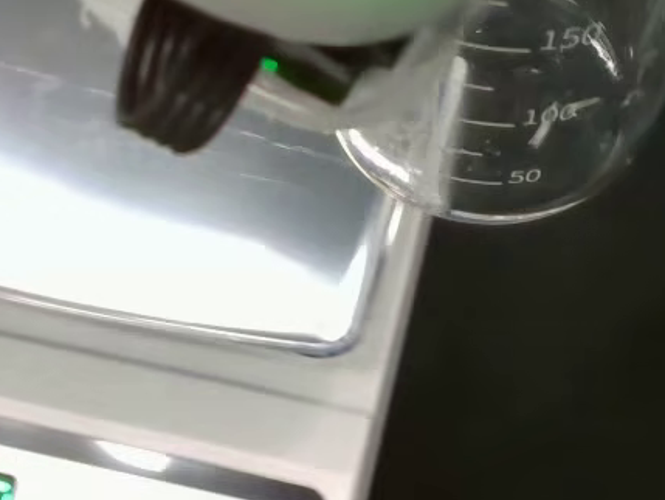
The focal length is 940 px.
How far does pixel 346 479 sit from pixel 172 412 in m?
0.047

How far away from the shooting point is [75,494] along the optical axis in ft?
0.758

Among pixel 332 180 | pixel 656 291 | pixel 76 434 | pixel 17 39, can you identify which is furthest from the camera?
pixel 656 291

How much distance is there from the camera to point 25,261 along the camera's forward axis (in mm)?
246

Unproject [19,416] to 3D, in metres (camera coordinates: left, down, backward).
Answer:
(0.078, 0.042, -0.239)

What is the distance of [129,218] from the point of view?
0.841 ft

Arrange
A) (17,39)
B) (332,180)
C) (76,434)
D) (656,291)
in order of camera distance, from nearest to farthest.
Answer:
(76,434)
(332,180)
(17,39)
(656,291)

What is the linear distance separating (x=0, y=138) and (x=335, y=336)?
0.115 m

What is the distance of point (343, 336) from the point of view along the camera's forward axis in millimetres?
231

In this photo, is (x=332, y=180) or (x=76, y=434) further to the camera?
(x=332, y=180)

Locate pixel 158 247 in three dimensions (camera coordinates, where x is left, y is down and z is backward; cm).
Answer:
(4.5, -0.1, -25.0)

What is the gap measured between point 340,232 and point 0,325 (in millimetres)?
91

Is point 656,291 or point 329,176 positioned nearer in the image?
point 329,176

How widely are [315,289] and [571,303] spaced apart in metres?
0.127

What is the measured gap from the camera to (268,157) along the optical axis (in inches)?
10.68

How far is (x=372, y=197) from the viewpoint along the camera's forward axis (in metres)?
0.263

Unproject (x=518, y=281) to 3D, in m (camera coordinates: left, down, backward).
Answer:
(-0.067, 0.011, -0.337)

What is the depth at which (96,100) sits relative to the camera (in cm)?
28.6

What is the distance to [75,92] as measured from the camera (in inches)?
11.31

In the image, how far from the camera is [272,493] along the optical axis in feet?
0.746

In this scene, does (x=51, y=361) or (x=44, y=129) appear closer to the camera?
(x=51, y=361)

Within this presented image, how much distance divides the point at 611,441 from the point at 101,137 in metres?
0.181

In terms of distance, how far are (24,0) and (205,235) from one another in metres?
0.117
